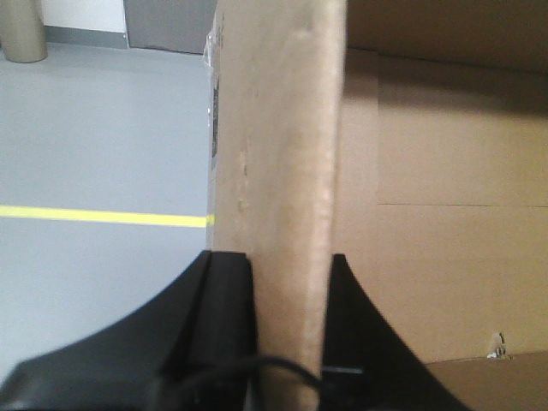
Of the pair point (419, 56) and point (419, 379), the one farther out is point (419, 56).
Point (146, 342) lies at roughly 7 centimeters from the camera.
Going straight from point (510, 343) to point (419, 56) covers 26 centimeters.
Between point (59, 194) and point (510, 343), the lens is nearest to point (510, 343).
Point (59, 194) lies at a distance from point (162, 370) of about 188 centimeters.
